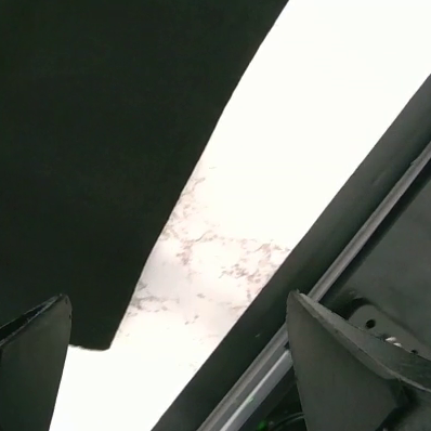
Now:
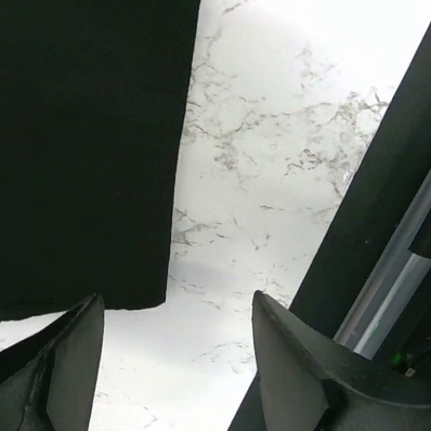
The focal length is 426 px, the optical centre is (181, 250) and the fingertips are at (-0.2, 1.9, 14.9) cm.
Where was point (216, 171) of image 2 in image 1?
[175, 263]
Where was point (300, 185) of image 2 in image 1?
[227, 287]
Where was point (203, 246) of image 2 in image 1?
[150, 313]
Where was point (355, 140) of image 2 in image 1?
[267, 267]
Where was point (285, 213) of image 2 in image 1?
[212, 303]
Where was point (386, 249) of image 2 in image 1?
[269, 343]
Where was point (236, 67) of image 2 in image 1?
[207, 202]
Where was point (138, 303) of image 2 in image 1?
[90, 344]
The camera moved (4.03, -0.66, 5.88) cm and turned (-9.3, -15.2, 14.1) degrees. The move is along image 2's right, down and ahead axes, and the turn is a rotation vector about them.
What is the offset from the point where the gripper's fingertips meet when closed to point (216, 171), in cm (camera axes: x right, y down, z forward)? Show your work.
Same point in image 1: (175, 263)
Lens distortion: small
Without the rotation = (175, 263) rotated by (9.3, 15.2, -14.1) degrees = (285, 180)
Shift in x = 285 - 216 = 69 px
Pixels from centre = 285 - 181 = 104 px
Depth = (focal length · move right - pixels from centre · move ahead) / shift = (426 · 4.03 - 104 · 5.88) / 69 = (1716.78 - 611.52) / 69 = 1105.26 / 69 = 16.0 cm
Right of the camera = (x - centre x) · depth / focal length = (216 - 181) · 16.0 / 426 = 1.3 cm
Down from the camera = (y - centre y) · depth / focal length = (171 - 250) · 16.0 / 426 = -3.0 cm
From the fingertips = (right, down, depth) - fingertips = (1.3, -3.0, 16.0) - (-0.2, 1.9, 14.9) = (1.5, -4.9, 1.1) cm
Between the fingers? no
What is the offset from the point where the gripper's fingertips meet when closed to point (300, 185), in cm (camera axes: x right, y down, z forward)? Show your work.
Same point in image 1: (227, 287)
Lens distortion: small
Without the rotation = (227, 287) rotated by (9.3, 15.2, -14.1) degrees = (346, 190)
Shift in x = 346 - 300 = 46 px
Pixels from centre = 346 - 181 = 165 px
Depth = (focal length · move right - pixels from centre · move ahead) / shift = (426 · 4.03 - 165 · 5.88) / 46 = (1716.78 - 970.2) / 46 = 746.58 / 46 = 16.2 cm
Right of the camera = (x - centre x) · depth / focal length = (300 - 181) · 16.2 / 426 = 4.5 cm
Down from the camera = (y - centre y) · depth / focal length = (185 - 250) · 16.2 / 426 = -2.5 cm
From the fingertips = (right, down, depth) - fingertips = (4.5, -2.5, 16.2) - (-0.2, 1.9, 14.9) = (4.7, -4.4, 1.3) cm
Between the fingers? no
